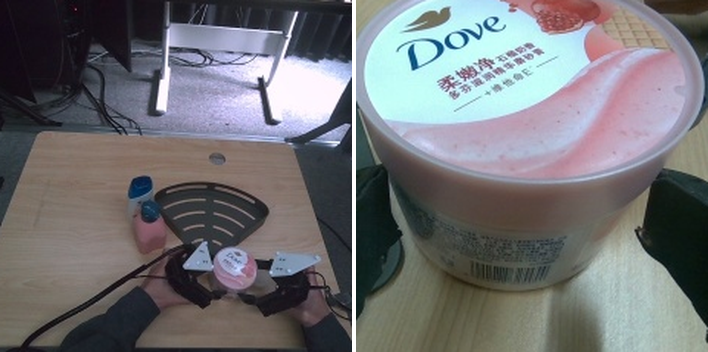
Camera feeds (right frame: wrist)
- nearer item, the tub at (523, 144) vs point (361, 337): the tub at (523, 144)
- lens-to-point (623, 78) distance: 8.2 cm
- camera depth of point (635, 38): 9.1 cm
